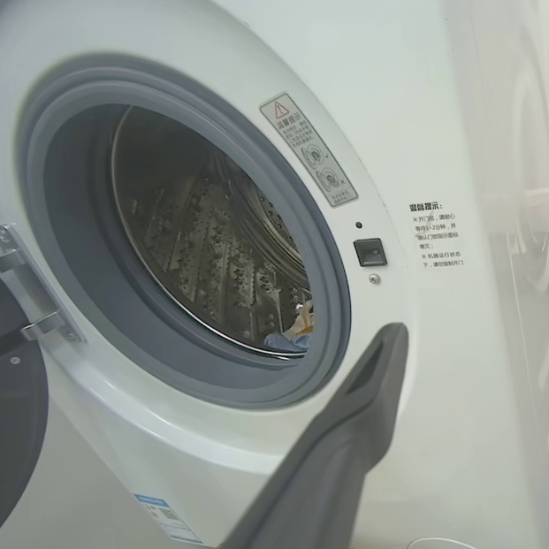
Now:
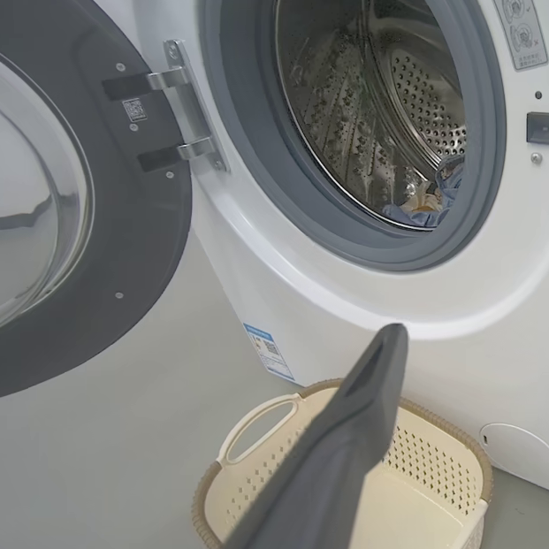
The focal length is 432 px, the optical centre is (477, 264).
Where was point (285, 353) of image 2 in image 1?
[185, 516]
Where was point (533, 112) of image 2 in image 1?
[359, 240]
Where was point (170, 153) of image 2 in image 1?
[12, 338]
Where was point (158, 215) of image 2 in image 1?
[6, 405]
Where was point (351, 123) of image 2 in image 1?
[225, 258]
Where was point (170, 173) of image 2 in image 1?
[15, 359]
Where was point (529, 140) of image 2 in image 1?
[362, 264]
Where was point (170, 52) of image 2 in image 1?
[0, 237]
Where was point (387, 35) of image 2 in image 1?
hidden
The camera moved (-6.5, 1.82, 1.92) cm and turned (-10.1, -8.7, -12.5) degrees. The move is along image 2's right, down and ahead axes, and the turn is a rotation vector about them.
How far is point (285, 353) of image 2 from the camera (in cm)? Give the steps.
In image 1: (185, 516)
Lens distortion: too large to triangulate
Estimated depth ~ 64.7 cm
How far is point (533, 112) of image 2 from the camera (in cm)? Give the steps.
In image 1: (359, 240)
Lens distortion: small
With the camera's turn undone = (359, 240) rotated by (10.1, 8.7, 12.5) degrees = (441, 146)
Disparity in x = 441 - 533 = -92 px
Pixels from centre = 441 - 477 = -36 px
Depth = (focal length * move right - pixels from centre * move ahead) / disparity = (432 * (-6.5) - (-36) * 1.92) / (-92) = (-2808 - (-69.12)) / (-92) = -2738.88 / (-92) = 29.8 cm
